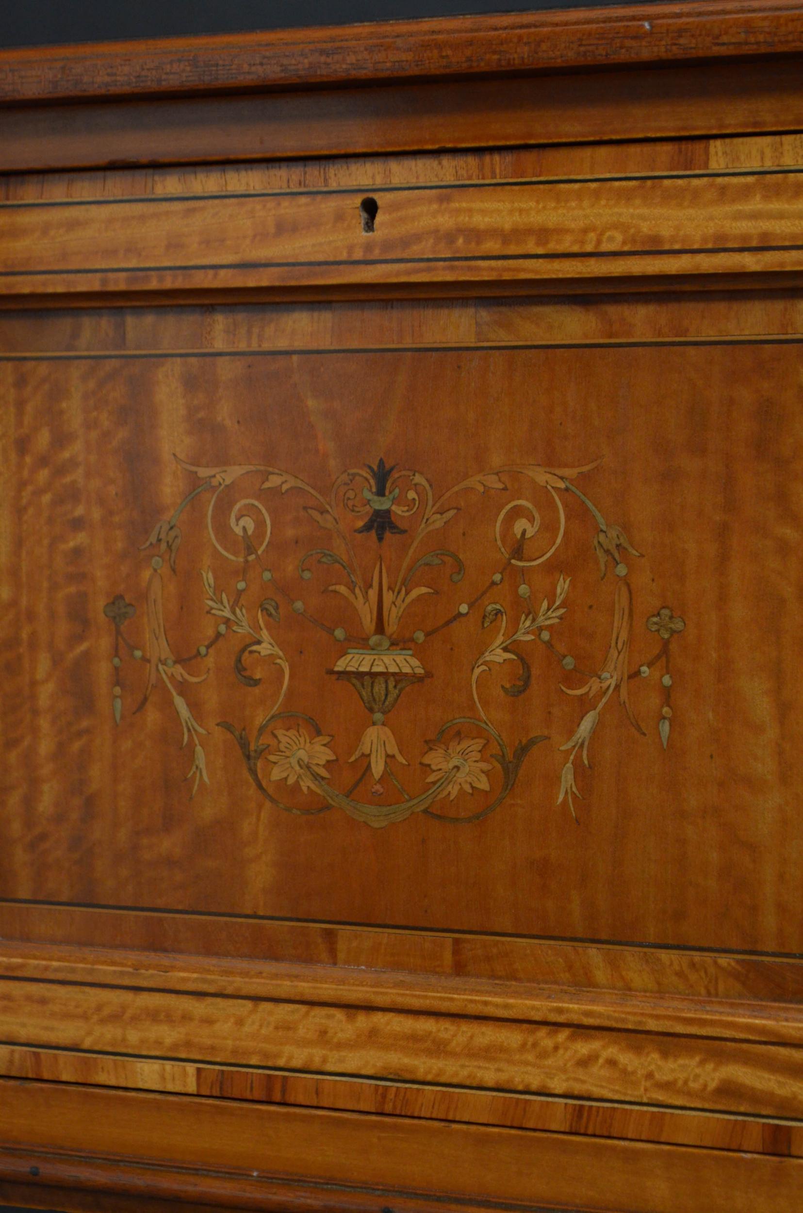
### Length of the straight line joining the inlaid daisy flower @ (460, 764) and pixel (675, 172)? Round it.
12 inches.

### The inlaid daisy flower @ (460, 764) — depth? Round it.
30 inches.

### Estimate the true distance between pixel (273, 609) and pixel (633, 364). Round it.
9 inches.

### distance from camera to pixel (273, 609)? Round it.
30 inches.

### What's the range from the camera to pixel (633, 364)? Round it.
29 inches.

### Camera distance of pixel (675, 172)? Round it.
28 inches.

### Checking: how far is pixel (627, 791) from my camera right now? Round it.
29 inches.

